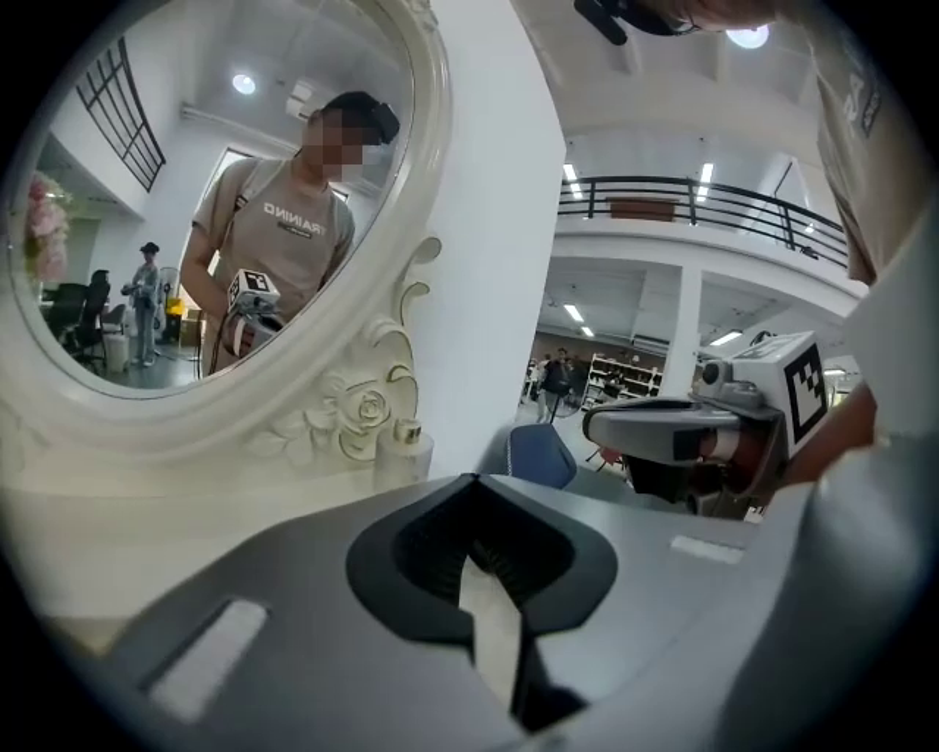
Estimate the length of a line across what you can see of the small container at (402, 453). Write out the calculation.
Actual span ≈ 6.2 cm
Edge pixels: (375, 453), (431, 459)
Apparent span = sqrt((431 - 375)^2 + (459 - 453)^2) = 56 px
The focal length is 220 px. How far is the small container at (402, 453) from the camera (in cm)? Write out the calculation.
Distance = focal length * actual span / apparent span = 220 * 6.2 / 56 = 24.4 cm
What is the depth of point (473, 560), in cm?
25.2
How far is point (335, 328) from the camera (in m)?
0.195
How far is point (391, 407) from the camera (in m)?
0.278
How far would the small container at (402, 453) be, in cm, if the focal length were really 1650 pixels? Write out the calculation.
Distance = focal length * actual span / apparent span = 1650 * 6.2 / 56 = 182.7 cm
